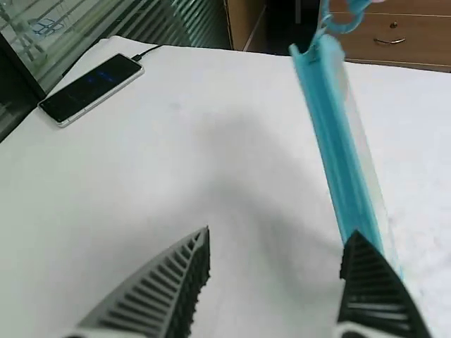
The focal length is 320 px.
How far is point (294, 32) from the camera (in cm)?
173.8
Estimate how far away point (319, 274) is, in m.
0.314
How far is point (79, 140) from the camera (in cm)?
47.3
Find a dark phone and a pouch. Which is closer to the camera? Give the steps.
Dark phone: pixel (91, 87), depth: about 53.8 cm
Pouch: pixel (338, 141), depth: about 21.3 cm
Depths: 21.3 < 53.8
Closer: pouch
